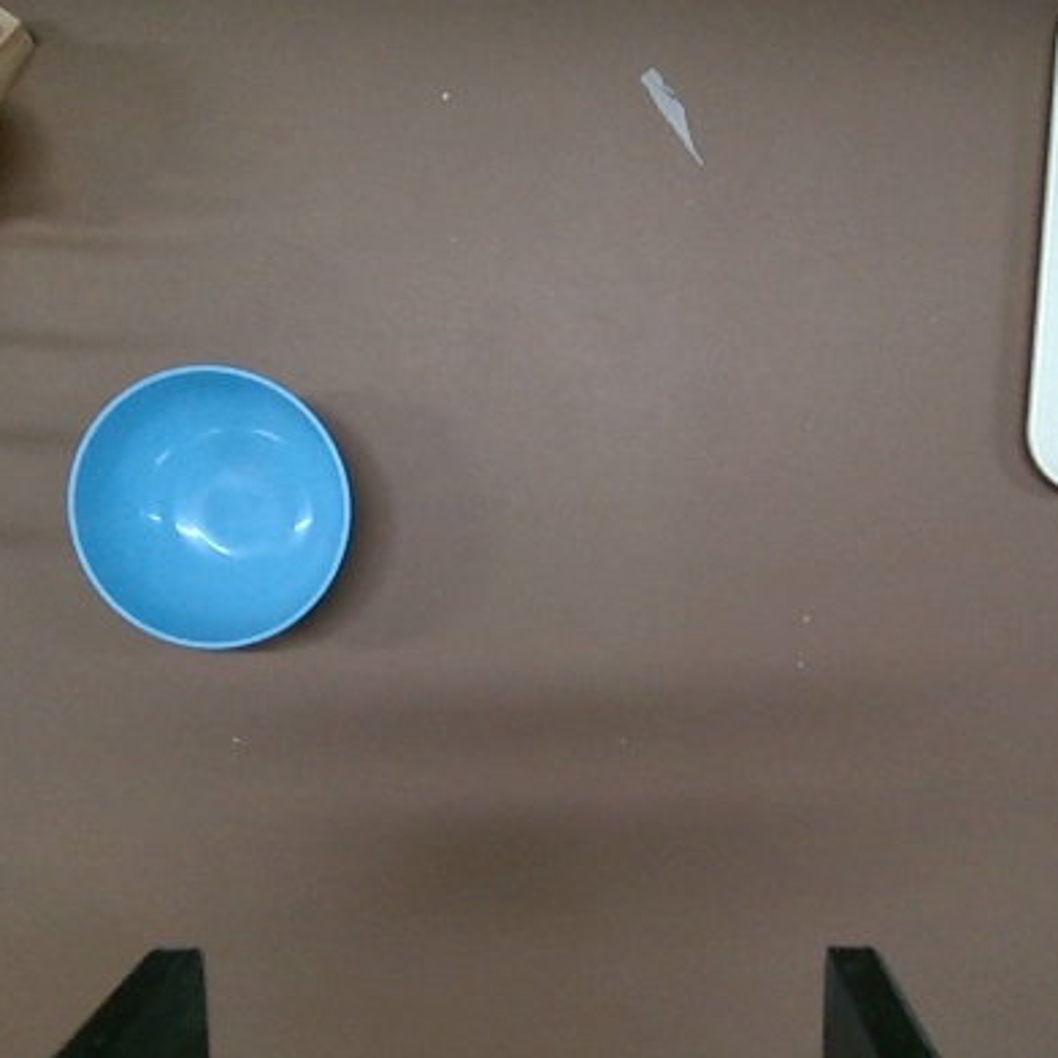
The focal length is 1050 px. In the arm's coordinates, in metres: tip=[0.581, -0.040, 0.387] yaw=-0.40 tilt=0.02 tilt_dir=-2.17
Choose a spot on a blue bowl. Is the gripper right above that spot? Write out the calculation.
Blue bowl: pixel (207, 501)
Going straight down, the gripper lands at: (569, 611)
Offset right in the picture ≈ -0.183 m
Offset up in the picture ≈ 0.061 m
Picture right, in the arm's axes = (cos(yaw), sin(yaw)) = (cos(-0.40), sin(-0.40)) = (0.921, -0.389)
Picture up, in the arm's axes = (-sin(yaw), cos(yaw)) = (0.389, 0.921)
Move = offset right * picture right + offset up * picture up = -0.183 * (0.921, -0.389) + 0.061 * (0.389, 0.921) = (-0.145, 0.127) m
Goal = tip + move = (0.581, -0.040) + (-0.145, 0.127) = (0.436, 0.087) m
Length of the move = sqrt((-0.145)^2 + 0.127^2) = 0.193 m
Lined up (within 0.02 m)? 0.193 >= 0.02, so no
